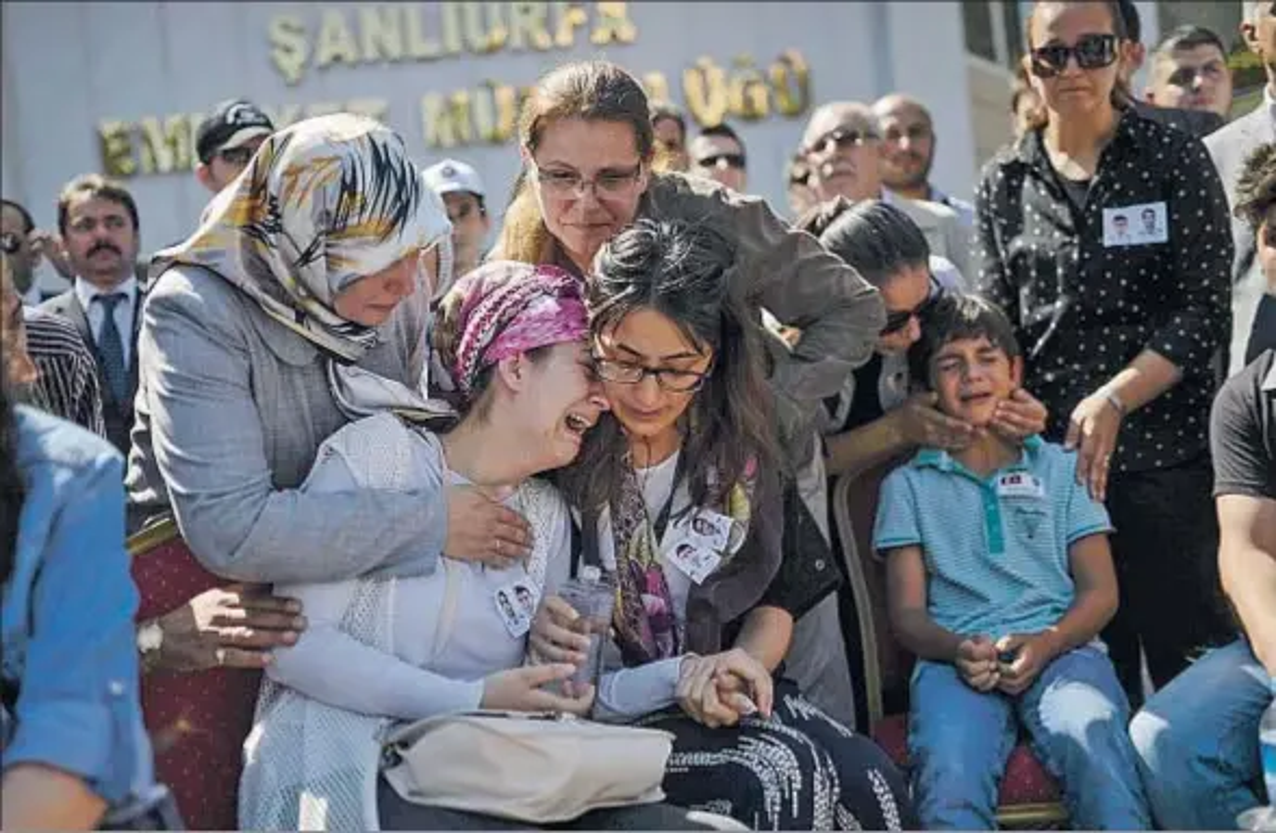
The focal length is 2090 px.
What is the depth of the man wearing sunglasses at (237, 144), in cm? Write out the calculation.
Edges: (257, 104), (196, 177)
Real span: about 29.4 cm
Apparent span = sqrt((257 - 196)^2 + (177 - 104)^2) = 95 px
Distance from the camera = focal length * real span / apparent span = 2090 * 29.4 / 95 = 646.8 cm
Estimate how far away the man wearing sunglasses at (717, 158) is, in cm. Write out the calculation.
Edges: (725, 123), (725, 186)
Real span: about 22.1 cm
Apparent span = 186 - 123 = 63 px
Distance from the camera = focal length * real span / apparent span = 2090 * 22.1 / 63 = 733.2 cm
